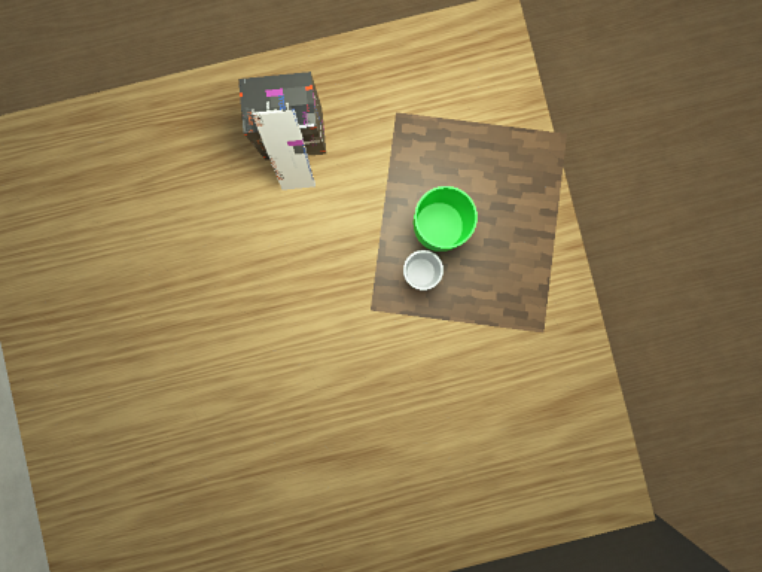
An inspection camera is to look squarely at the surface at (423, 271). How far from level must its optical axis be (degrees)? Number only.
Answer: 89
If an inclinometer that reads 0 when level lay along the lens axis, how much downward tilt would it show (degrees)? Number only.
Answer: 88
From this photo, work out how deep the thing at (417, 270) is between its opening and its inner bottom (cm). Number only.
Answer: 5.4
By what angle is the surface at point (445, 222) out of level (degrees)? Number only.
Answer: 0
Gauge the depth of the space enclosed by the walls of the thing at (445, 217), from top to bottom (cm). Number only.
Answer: 9.2
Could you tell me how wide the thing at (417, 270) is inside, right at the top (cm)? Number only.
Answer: 6.1
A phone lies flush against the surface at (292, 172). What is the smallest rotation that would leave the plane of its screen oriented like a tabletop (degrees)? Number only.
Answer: 69
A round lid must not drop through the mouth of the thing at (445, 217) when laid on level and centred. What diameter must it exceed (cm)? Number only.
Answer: 9.6
